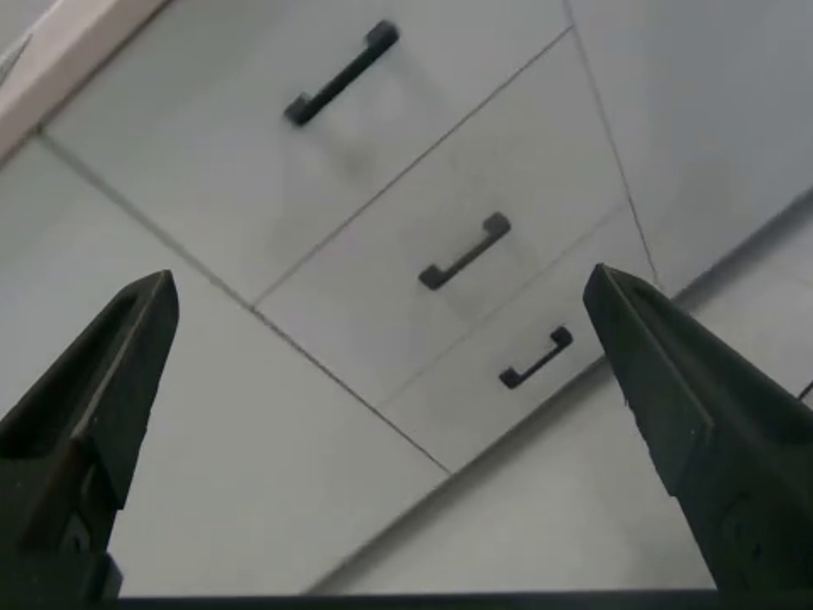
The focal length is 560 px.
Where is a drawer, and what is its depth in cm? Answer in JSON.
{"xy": [524, 163], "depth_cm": 53.7}
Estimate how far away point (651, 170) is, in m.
0.611
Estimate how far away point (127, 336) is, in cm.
10.3
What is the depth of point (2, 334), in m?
0.441
